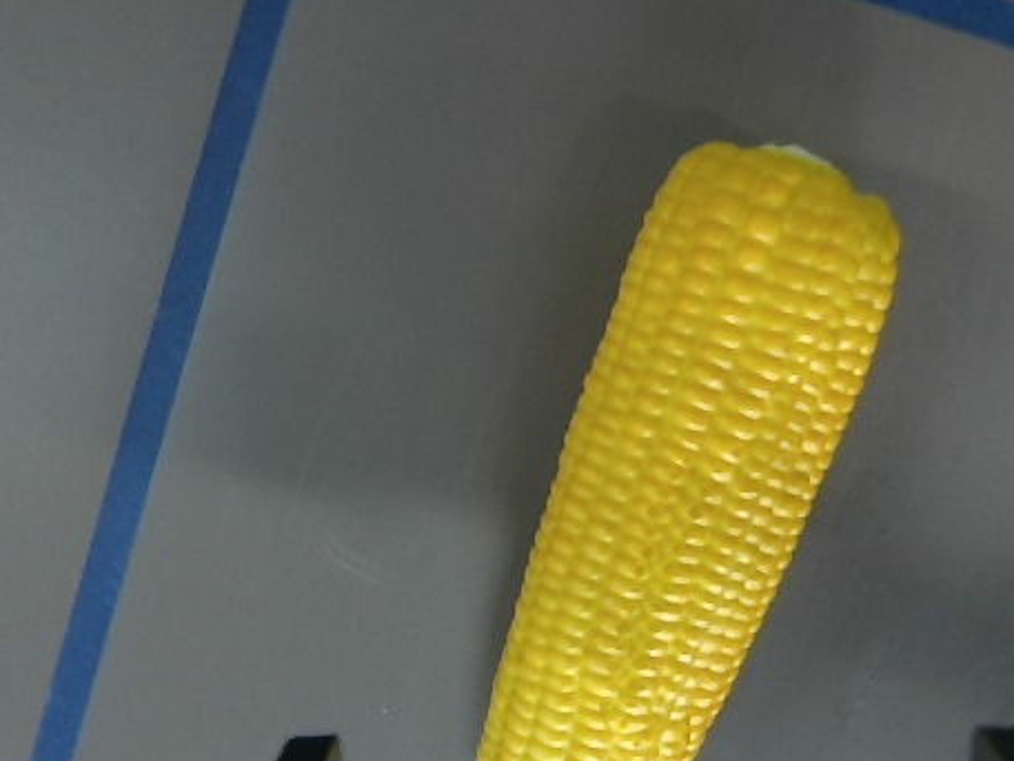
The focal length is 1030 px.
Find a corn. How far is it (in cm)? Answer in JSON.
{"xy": [726, 373], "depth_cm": 18.7}
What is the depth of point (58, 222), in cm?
23.2
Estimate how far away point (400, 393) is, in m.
0.232
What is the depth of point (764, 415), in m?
0.187
